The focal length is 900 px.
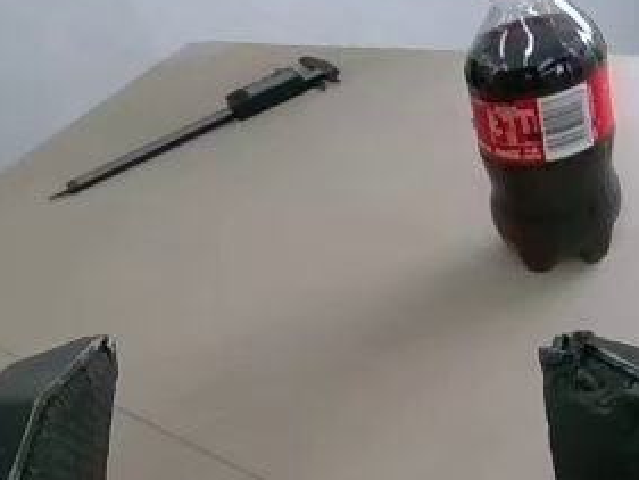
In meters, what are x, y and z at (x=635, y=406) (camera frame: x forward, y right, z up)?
(0.080, 0.027, -0.015)

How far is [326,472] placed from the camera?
0.377 m

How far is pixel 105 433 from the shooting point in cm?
9.7

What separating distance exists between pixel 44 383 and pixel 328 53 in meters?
0.747

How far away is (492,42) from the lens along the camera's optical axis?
15.62 inches

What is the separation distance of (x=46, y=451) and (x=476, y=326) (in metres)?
0.375

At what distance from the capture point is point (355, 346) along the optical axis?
17.45 inches

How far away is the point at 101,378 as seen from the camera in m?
0.095

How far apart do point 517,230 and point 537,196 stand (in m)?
0.025

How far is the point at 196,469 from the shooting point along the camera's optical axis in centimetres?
39.7

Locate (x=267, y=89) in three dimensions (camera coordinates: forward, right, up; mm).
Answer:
(720, -42, 118)

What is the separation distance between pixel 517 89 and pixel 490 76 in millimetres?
14

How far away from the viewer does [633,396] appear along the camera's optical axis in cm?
8.1

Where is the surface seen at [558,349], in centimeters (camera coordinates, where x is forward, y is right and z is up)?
(9.9, 2.6, -1.2)

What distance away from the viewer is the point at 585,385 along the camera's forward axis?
0.092 metres

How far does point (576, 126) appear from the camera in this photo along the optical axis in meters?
0.395
